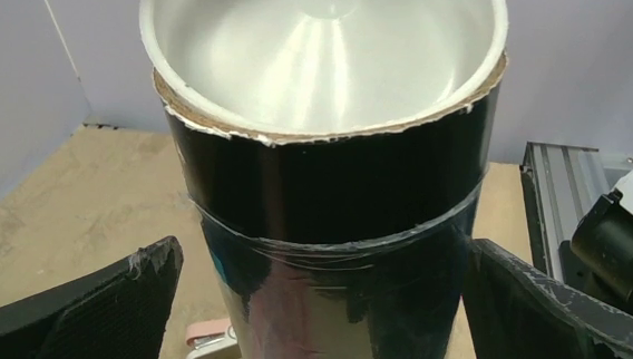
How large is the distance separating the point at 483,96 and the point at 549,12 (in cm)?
58.2

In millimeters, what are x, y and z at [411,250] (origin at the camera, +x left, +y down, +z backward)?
(-18, 13, -90)

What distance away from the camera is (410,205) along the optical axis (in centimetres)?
8.2

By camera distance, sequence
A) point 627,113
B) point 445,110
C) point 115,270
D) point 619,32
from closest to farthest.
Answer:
point 445,110, point 115,270, point 619,32, point 627,113

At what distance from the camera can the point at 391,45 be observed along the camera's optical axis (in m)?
0.092

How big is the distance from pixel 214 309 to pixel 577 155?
0.533 metres

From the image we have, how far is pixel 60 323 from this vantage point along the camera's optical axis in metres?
0.089

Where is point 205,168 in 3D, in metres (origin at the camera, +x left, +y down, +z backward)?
(0.018, -0.002, -0.082)

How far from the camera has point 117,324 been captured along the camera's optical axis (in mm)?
109

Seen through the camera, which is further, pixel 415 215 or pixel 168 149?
pixel 168 149

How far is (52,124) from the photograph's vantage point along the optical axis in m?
0.782

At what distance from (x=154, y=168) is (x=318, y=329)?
66.0cm

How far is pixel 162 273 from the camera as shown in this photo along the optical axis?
5.26 inches

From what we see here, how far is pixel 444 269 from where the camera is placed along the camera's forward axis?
0.101 m

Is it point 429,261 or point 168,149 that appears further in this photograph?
point 168,149

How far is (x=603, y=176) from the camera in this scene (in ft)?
2.038

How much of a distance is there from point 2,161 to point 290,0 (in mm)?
741
